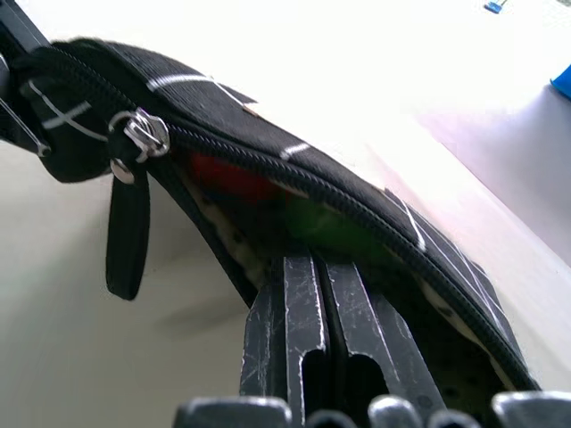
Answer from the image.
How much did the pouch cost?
I can't tell its price from the photo.
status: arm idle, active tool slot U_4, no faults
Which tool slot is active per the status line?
The active tool slot is U_4.
Which of the two, pixel 204,206 or pixel 379,218, is further from the camera? Reply in plain English.
I'd go with pixel 204,206.
Pixel 53,111 and pixel 349,308: which one is nearer to the camera? Reply in plain English.
Pixel 349,308 sits closer.
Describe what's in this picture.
A gripper is reaching into an unzipped black pouch with white line markings on a pale surface, with blurry red and green items inside the pouch.
Depth check: which is nearer the camera, the zipper slider at 143,134 or pixel 264,338? Reply in plain English.
Pixel 264,338, it seems.
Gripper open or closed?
Closed, or nearly so.
Not the pixel distance, the real one: how far is the zipper slider at 143,134 from pixel 264,338? Reply in plain English.
Straight line: 0.05 metres.
